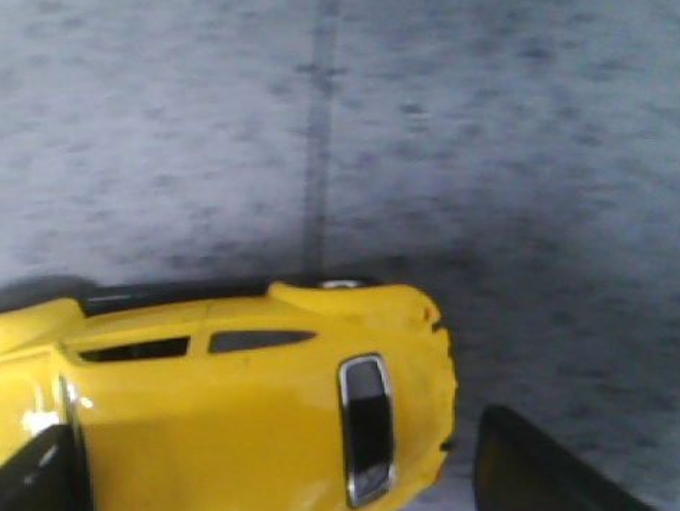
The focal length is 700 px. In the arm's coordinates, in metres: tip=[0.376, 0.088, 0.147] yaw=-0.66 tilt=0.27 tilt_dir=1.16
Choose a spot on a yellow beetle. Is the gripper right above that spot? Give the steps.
Yellow beetle: at (268, 412)
Spot straight below the gripper: (290, 471)
Offset right in the image: about -0.003 m
Offset up in the image: about 0.012 m
Image right, in the arm's axes = (cos(yaw), sin(yaw)) = (cos(-0.66), sin(-0.66)) = (0.790, -0.613)
Image up, in the arm's axes = (-sin(yaw), cos(yaw)) = (0.613, 0.790)
Move = offset right * image right + offset up * image up = -0.003 * (0.790, -0.613) + 0.012 * (0.613, 0.790) = (0.005, 0.011) m
Target = tip + move = (0.376, 0.088) + (0.005, 0.011) = (0.381, 0.099) m
Distance to move = sqrt(0.005^2 + 0.011^2) = 0.012 m
Lined up (within 0.02 m)? 0.012 < 0.02, so yes
